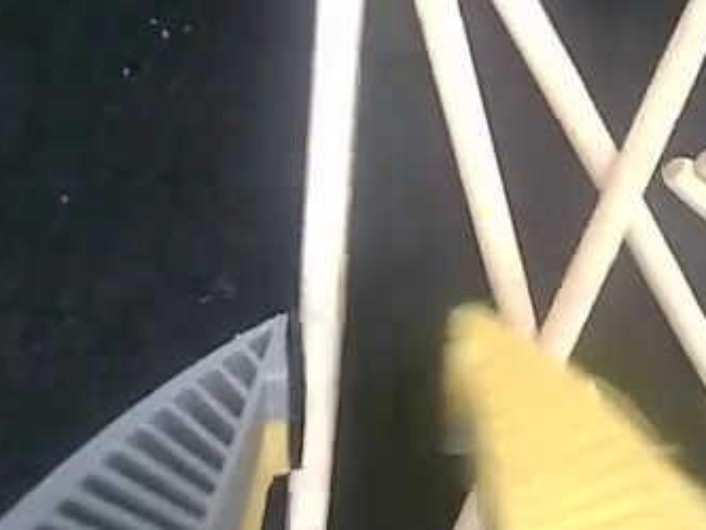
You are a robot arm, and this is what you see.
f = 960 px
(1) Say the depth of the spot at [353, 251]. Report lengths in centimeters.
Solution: 15.0 cm from the camera.
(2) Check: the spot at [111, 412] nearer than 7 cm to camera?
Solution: no
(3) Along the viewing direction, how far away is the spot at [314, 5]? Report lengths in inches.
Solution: Around 5.4 in.
